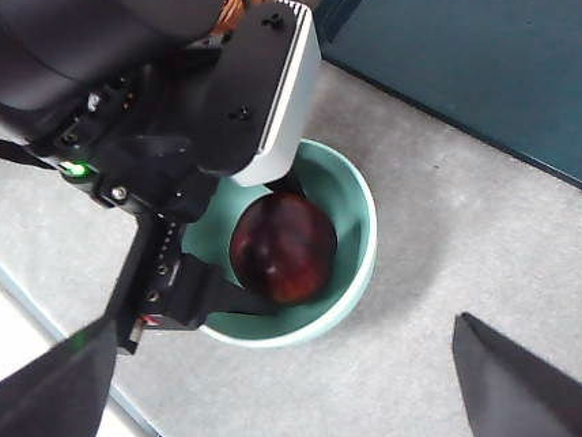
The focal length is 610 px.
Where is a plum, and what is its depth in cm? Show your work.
Position in the image: (282, 247)
Edge pixels: (237, 222), (332, 272)
Size in the image = √((332 − 237)² + (272 − 222)²) = 107 px
True size ≈ 5.7 cm
Depth = focal length × true size / size in the image = 610 × 5.7 / 107 = 32.5 cm
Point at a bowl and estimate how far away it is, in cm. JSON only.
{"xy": [359, 218], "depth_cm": 32.8}
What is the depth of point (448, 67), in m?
0.393
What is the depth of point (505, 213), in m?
0.348
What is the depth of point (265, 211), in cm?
32.1
